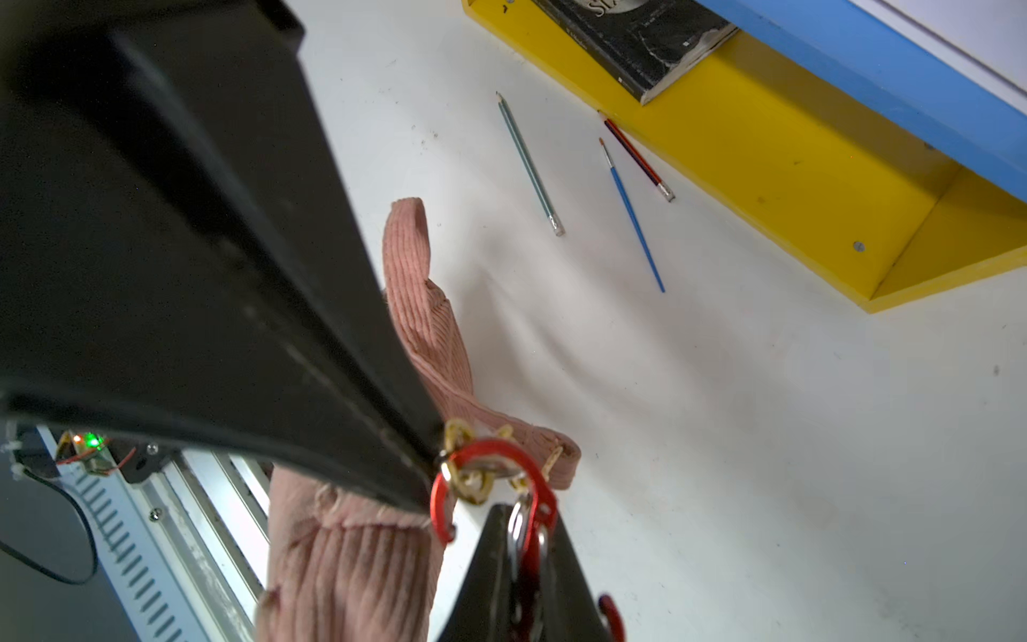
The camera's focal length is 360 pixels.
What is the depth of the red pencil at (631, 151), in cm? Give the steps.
True span ≈ 10.5 cm
Edges: (605, 119), (672, 199)
Span in the image = sqrt((672 - 605)^2 + (199 - 119)^2) = 104 px
Depth = focal length * true span / span in the image = 360 * 10.5 / 104 = 36.3 cm
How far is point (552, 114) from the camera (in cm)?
38.0
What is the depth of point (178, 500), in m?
0.307
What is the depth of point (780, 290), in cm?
32.3
